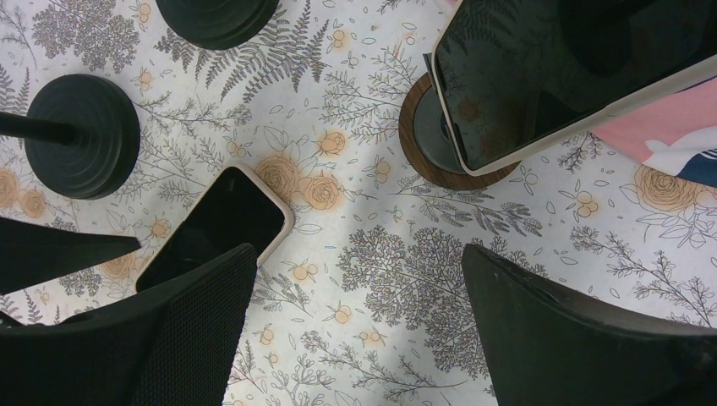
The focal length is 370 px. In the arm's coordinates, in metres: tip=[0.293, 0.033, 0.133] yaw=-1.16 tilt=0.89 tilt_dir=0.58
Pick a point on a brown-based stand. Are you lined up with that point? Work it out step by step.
Brown-based stand: at (454, 181)
Where the gripper would land if it went straight down: (397, 230)
Gap right in the picture ≈ 0.042 m
Gap up in the picture ≈ 0.036 m
Picture right, in the arm's axes = (cos(yaw), sin(yaw)) = (cos(-1.16), sin(-1.16)) = (0.399, -0.917)
Picture up, in the arm's axes = (-sin(yaw), cos(yaw)) = (0.917, 0.399)
Move = gap right × picture right + gap up × picture up = 0.042 × (0.399, -0.917) + 0.036 × (0.917, 0.399) = (0.050, -0.024) m
Target = tip + move = (0.293, 0.033) + (0.050, -0.024) = (0.343, 0.009) m
Distance to move = √(0.050² + (-0.024)²) = 0.055 m
Lined up (within 0.02 m)? 0.055 ≥ 0.02, so no
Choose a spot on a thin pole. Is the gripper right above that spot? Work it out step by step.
Thin pole: at (19, 126)
Where the gripper would land if it went straight down: (397, 230)
Gap right in the picture ≈ -0.278 m
Gap up in the picture ≈ 0.080 m
Picture right, in the arm's axes = (cos(yaw), sin(yaw)) = (cos(-1.16), sin(-1.16)) = (0.399, -0.917)
Picture up, in the arm's axes = (-sin(yaw), cos(yaw)) = (0.917, 0.399)
Move = gap right × picture right + gap up × picture up = -0.278 × (0.399, -0.917) + 0.080 × (0.917, 0.399) = (-0.038, 0.287) m
Target = tip + move = (0.293, 0.033) + (-0.038, 0.287) = (0.255, 0.320) m
Distance to move = √((-0.038)² + 0.287²) = 0.290 m
Lined up (within 0.02 m)? 0.290 ≥ 0.02, so no
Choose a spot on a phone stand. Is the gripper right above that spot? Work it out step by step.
Phone stand: at (78, 130)
Where the gripper would land if it went straight down: (397, 230)
Gap right in the picture ≈ -0.274 m
Gap up in the picture ≈ 0.084 m
Picture right, in the arm's axes = (cos(yaw), sin(yaw)) = (cos(-1.16), sin(-1.16)) = (0.399, -0.917)
Picture up, in the arm's axes = (-sin(yaw), cos(yaw)) = (0.917, 0.399)
Move = gap right × picture right + gap up × picture up = -0.274 × (0.399, -0.917) + 0.084 × (0.917, 0.399) = (-0.032, 0.285) m
Target = tip + move = (0.293, 0.033) + (-0.032, 0.285) = (0.261, 0.318) m
Distance to move = √((-0.032)² + 0.285²) = 0.287 m
Lined up (within 0.02 m)? 0.287 ≥ 0.02, so no
